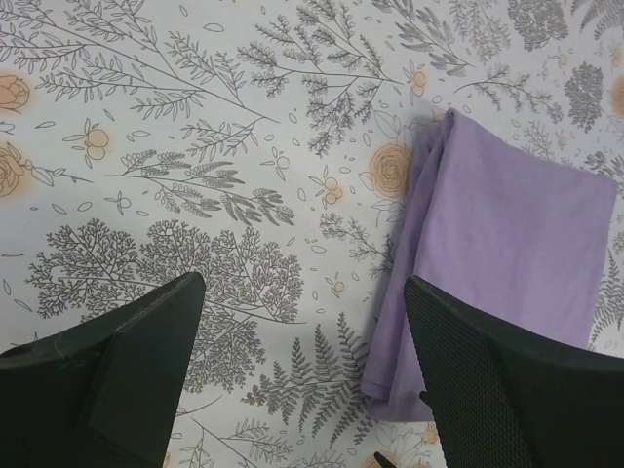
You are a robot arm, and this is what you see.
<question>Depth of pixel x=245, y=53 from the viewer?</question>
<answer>0.231 m</answer>
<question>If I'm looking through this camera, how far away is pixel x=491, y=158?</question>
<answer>0.283 m</answer>
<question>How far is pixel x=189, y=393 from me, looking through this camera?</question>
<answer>0.236 m</answer>
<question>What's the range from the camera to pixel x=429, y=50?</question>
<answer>0.283 m</answer>
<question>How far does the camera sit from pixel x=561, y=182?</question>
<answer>0.334 m</answer>
